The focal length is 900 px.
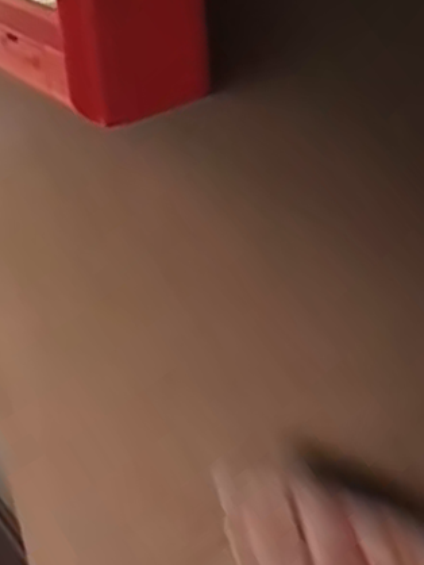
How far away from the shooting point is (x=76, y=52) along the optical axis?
25.9 centimetres

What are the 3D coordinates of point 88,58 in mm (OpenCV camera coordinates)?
(-36, -65, 260)

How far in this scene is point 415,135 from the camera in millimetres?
496

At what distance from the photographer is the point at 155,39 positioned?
0.885 feet

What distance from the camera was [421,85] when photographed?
475 mm

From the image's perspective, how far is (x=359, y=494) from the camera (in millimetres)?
297

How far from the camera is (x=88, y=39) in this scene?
25.9 cm

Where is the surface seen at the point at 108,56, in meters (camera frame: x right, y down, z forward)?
(-0.030, -0.066, 0.264)

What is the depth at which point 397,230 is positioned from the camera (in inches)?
21.26

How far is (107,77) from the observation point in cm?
26.5

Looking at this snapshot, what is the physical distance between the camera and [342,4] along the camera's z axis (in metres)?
0.42
